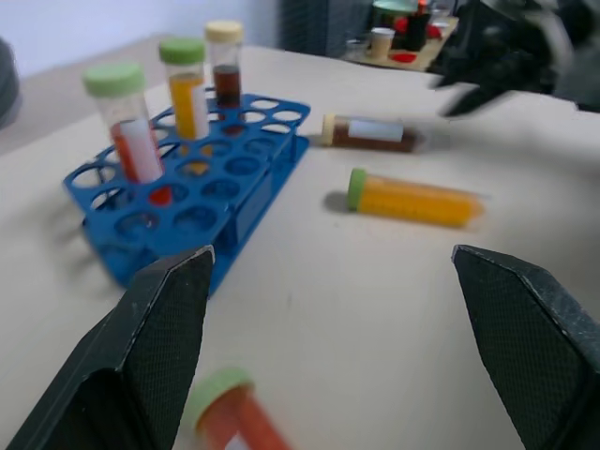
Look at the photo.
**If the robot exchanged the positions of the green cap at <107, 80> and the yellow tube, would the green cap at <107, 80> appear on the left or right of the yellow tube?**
Right

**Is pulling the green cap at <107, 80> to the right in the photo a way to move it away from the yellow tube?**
No

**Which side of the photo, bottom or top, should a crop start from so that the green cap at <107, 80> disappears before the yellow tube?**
Top

